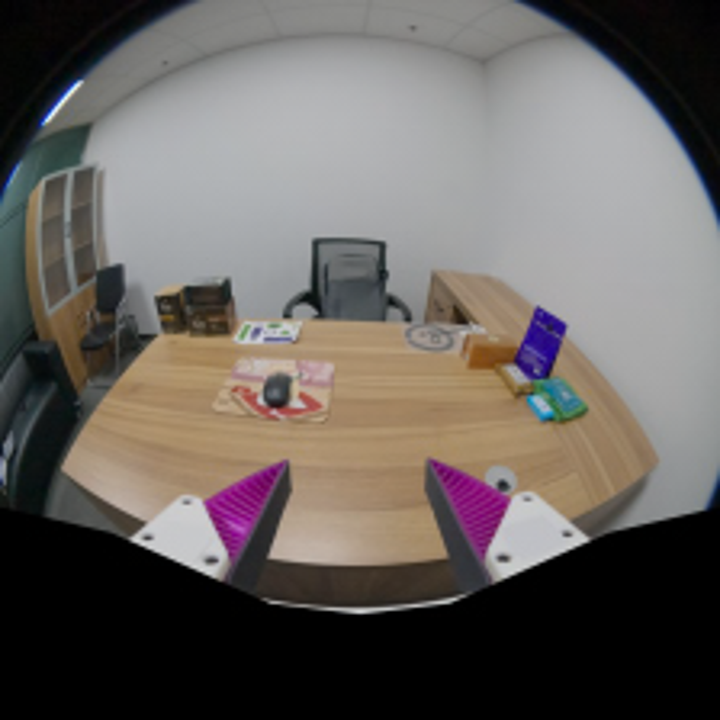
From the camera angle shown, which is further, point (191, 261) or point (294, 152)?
point (191, 261)

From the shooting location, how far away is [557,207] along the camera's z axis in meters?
0.947

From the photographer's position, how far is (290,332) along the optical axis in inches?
33.21

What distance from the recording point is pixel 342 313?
1.417 meters

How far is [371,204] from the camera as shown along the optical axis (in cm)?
167.6

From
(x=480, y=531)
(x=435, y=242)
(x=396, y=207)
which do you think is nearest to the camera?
(x=480, y=531)

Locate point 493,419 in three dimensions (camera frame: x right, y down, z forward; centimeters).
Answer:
(30.2, 13.8, 58.0)

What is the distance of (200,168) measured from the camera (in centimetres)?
139.5

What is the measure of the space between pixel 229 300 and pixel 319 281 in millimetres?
814

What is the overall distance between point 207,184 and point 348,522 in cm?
213.2

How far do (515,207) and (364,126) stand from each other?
109.7 centimetres

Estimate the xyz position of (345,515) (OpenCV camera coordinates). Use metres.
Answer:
(-0.023, 0.243, 0.386)

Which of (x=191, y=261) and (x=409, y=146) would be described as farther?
(x=191, y=261)

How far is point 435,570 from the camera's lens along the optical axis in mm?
363

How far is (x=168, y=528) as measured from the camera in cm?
6.8

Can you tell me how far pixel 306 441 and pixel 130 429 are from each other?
1.371 feet

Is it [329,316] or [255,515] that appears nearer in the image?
[255,515]

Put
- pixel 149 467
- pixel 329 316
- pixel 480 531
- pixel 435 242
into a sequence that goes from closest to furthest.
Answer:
pixel 480 531
pixel 149 467
pixel 329 316
pixel 435 242

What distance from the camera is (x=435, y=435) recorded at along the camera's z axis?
1.761 ft

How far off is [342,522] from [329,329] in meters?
0.607

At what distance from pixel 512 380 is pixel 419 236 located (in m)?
1.460

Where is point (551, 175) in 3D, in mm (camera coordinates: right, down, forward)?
(962, -926, 914)

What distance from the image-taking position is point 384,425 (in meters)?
0.553
